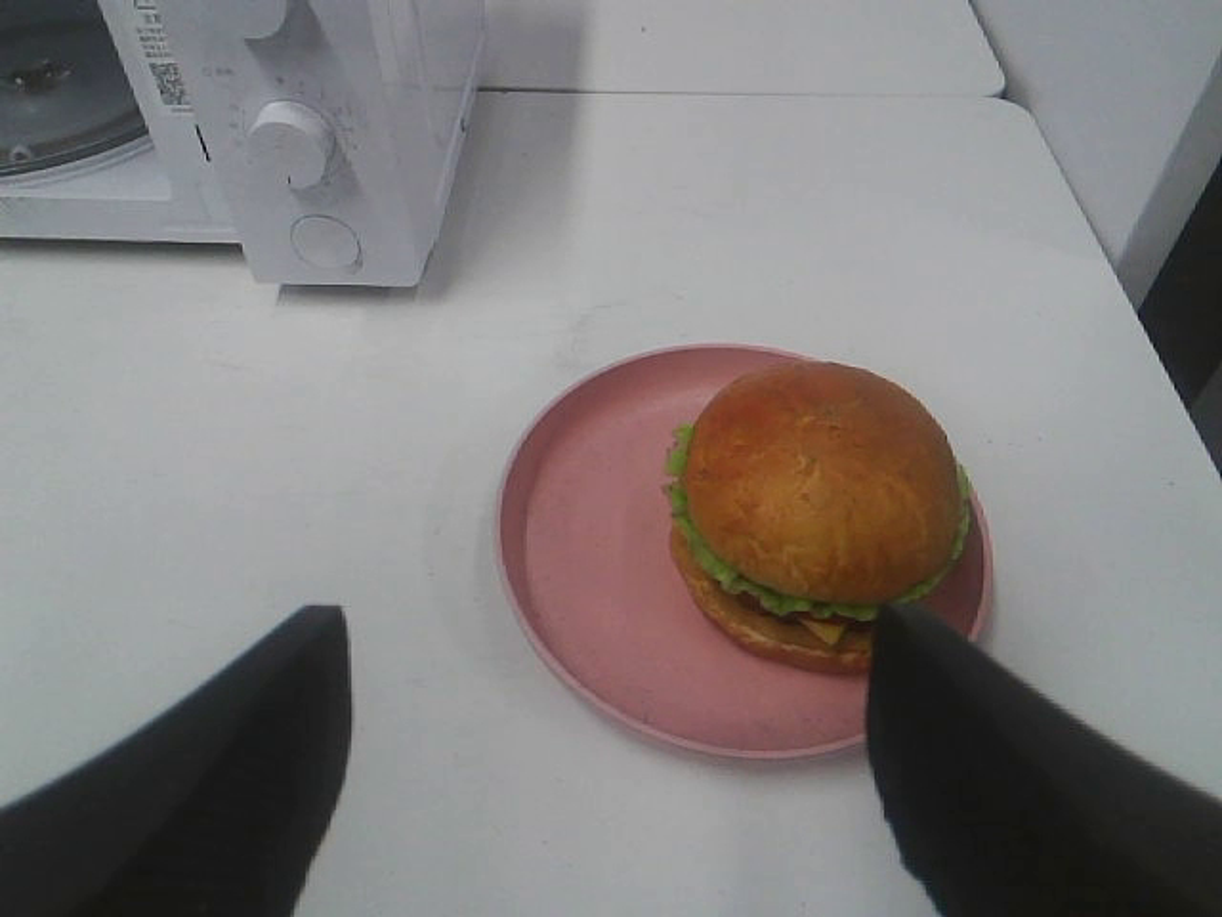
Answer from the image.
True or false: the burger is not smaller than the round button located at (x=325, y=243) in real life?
true

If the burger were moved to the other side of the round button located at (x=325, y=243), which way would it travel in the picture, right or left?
left

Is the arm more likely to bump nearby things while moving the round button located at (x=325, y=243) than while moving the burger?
no

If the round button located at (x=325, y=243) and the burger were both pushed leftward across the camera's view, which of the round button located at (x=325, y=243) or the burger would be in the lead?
the round button

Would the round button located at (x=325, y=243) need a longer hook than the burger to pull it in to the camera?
yes

